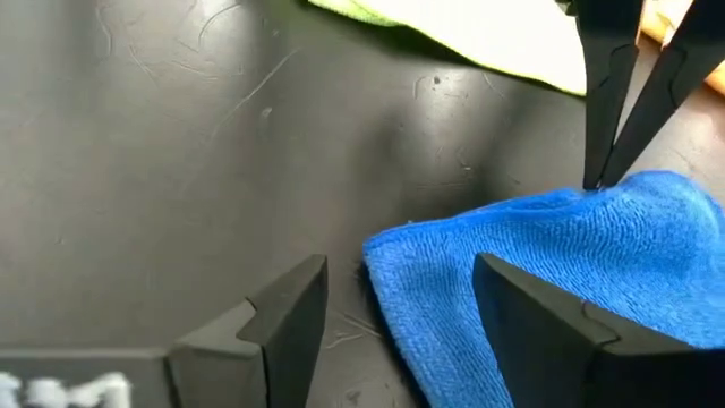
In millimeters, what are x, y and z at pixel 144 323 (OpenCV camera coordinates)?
(-53, 28, 87)

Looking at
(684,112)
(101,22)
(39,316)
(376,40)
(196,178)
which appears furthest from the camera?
(684,112)

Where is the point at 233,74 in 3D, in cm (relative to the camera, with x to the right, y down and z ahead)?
(-5.3, -5.4, 14.9)

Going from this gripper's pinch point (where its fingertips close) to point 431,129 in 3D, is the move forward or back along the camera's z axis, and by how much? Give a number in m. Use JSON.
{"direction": "forward", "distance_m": 0.047}

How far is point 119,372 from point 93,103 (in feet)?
0.402

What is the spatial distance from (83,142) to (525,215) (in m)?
0.146

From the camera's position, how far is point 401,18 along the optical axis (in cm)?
19.5

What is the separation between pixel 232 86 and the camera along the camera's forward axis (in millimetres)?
144

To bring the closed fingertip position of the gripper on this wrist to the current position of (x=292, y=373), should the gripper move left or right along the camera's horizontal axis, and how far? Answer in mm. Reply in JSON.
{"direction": "left", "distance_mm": 25}

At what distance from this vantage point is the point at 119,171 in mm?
110

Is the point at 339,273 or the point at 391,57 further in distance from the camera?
the point at 391,57

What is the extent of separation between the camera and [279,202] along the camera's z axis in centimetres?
11.7

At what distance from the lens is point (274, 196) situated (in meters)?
0.118

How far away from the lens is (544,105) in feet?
0.625

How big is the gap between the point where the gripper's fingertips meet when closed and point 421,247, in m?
0.012

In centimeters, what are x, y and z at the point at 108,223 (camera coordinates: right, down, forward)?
(-7.0, 0.5, 10.0)

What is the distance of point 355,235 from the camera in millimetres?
116

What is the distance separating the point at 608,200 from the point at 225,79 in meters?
0.149

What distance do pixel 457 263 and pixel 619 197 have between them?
0.064m

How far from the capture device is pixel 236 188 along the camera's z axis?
11.6cm

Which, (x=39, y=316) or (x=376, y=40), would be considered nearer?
(x=39, y=316)

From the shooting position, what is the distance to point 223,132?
5.08 inches

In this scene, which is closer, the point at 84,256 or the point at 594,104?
the point at 84,256

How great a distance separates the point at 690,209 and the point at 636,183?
20 mm

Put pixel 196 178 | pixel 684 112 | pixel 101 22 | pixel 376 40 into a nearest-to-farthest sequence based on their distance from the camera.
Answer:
pixel 196 178 → pixel 101 22 → pixel 376 40 → pixel 684 112

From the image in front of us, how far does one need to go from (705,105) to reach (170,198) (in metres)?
0.313

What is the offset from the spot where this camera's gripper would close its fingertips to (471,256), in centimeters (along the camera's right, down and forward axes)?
(2.4, -0.2, 0.9)
